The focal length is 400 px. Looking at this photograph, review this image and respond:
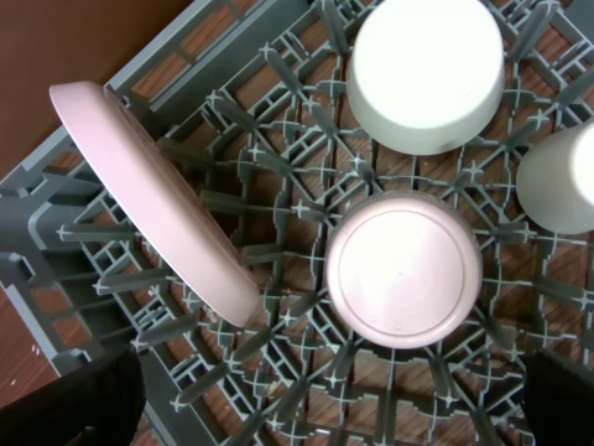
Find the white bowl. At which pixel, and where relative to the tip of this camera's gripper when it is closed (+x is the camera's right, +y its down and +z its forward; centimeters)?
(422, 68), offset (7.5, -13.7, 16.4)

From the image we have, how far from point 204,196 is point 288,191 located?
76 millimetres

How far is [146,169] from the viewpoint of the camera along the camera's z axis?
0.638 feet

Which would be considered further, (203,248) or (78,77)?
(78,77)

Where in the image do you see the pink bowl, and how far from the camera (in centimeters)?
(405, 273), 25.6 centimeters

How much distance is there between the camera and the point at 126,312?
0.398m

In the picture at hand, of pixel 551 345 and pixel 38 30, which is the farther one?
pixel 38 30

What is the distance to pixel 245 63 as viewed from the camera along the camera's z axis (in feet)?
1.226

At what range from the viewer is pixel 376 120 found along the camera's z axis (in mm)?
283

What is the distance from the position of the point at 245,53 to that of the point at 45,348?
286mm

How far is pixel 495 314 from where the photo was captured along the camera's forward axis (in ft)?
1.067

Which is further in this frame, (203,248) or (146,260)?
(146,260)

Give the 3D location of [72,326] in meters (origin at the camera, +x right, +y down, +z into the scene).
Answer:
(-0.187, 0.087, 0.353)

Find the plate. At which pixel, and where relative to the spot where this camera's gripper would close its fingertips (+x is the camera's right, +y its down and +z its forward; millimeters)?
(152, 203), offset (-74, -43, 96)

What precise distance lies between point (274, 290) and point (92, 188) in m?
0.203

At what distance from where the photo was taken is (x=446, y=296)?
0.823 ft

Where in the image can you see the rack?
(26, 248)

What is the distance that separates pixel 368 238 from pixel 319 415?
0.191 meters

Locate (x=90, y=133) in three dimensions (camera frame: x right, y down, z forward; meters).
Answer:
(-0.094, -0.041, 0.192)

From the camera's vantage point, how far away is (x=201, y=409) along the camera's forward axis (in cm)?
38.3

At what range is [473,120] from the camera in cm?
26.7
